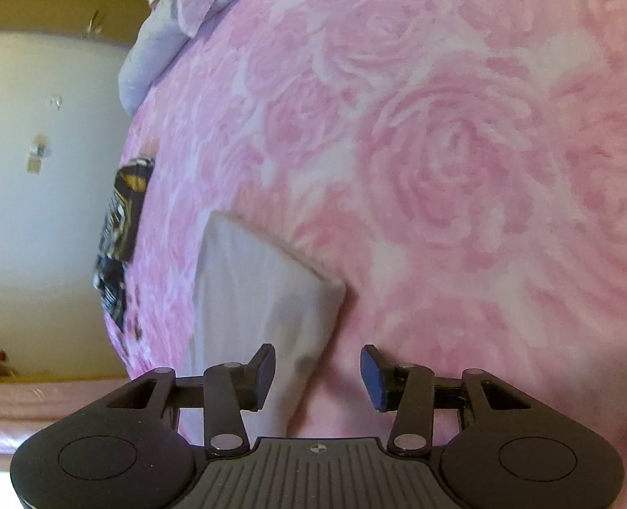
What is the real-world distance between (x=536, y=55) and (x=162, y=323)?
0.51 m

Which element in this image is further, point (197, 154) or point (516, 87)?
point (197, 154)

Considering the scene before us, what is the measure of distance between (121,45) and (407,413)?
7.611ft

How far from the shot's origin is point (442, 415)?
0.12m

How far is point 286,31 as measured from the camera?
0.936ft

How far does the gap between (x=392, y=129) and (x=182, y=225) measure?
0.32m

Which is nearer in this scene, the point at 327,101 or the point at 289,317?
the point at 289,317

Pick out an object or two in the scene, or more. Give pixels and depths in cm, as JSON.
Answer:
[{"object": "garment", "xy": [256, 306], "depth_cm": 21.3}, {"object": "lilac pillow", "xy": [151, 68], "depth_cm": 62.0}]

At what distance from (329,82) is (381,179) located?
11.0 cm

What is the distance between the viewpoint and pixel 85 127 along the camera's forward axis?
1365 mm

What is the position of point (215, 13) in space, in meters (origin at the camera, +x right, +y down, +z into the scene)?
(-0.190, -0.480, 0.460)

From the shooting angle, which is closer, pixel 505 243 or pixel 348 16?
pixel 505 243

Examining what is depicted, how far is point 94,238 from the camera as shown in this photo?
4.834 feet

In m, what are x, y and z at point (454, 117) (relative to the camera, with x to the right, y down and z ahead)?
(0.078, -0.078, 0.151)

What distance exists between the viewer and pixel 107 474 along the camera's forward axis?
3.7 centimetres

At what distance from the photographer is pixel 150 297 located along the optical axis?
484 millimetres

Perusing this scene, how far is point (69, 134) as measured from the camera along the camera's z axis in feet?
4.25

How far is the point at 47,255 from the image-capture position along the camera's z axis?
1263 millimetres
